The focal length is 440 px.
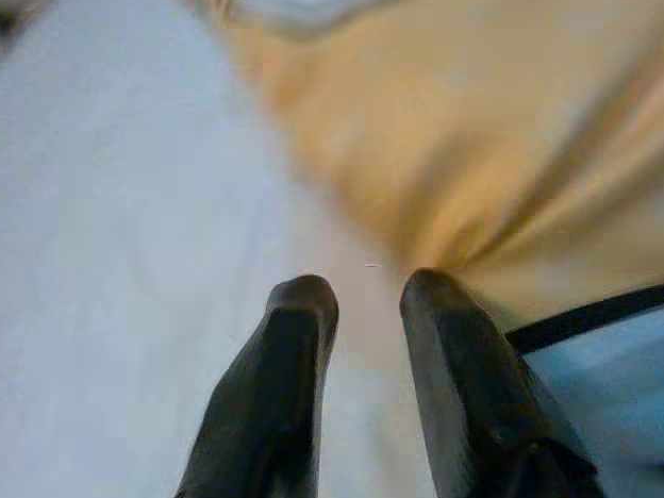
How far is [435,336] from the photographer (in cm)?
7.4

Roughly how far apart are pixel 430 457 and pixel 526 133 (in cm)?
6.8

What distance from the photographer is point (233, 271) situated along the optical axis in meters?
0.188

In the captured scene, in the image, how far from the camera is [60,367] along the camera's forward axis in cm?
23.0

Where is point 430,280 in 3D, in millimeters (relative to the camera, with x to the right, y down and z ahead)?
(20, 7, 88)

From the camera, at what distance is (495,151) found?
0.308 ft

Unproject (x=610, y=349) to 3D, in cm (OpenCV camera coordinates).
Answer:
(5.4, 1.9, 8.3)

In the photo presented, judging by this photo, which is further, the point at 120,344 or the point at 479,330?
the point at 120,344

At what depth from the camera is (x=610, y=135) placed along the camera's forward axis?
0.086 metres

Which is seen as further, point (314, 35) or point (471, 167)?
point (314, 35)

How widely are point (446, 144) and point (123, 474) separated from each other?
18.1 centimetres

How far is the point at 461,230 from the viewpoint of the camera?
9.6 centimetres

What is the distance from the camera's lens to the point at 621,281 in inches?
3.18

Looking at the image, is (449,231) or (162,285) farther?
(162,285)

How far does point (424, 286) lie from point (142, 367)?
0.159m

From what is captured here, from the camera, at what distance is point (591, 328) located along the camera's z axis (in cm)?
8.3

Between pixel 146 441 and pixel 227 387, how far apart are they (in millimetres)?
140
